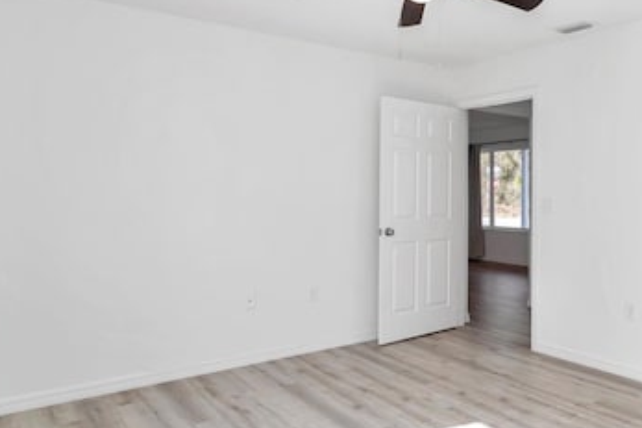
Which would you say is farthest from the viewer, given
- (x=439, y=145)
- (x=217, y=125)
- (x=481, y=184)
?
(x=481, y=184)

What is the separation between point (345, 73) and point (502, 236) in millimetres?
5757

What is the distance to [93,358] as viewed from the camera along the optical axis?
4.10 meters

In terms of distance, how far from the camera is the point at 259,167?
4611mm

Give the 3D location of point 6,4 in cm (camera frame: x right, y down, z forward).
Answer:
(-181, -124, 377)

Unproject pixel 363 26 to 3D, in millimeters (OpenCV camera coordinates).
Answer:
(319, -1369, 4251)

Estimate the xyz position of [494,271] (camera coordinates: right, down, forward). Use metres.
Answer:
(2.73, 0.90, 9.00)

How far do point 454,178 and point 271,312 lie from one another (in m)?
2.06

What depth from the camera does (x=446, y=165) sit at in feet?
17.5

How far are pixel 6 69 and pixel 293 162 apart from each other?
1.92 meters

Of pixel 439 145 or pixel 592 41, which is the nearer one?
pixel 592 41

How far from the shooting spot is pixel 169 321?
4342mm

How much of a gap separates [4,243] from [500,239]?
7.64 meters

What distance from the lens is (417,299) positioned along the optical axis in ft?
17.1

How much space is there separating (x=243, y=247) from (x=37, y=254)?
50.7 inches

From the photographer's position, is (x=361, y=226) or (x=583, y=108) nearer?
(x=583, y=108)

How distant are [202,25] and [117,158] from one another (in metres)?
1.12

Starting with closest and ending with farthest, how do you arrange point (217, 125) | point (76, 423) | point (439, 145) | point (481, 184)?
1. point (76, 423)
2. point (217, 125)
3. point (439, 145)
4. point (481, 184)

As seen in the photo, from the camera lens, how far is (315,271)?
4881mm

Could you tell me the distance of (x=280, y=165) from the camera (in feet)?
15.4

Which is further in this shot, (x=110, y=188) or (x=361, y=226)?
(x=361, y=226)

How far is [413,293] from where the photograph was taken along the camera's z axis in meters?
5.17

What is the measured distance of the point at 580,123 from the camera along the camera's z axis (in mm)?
4200
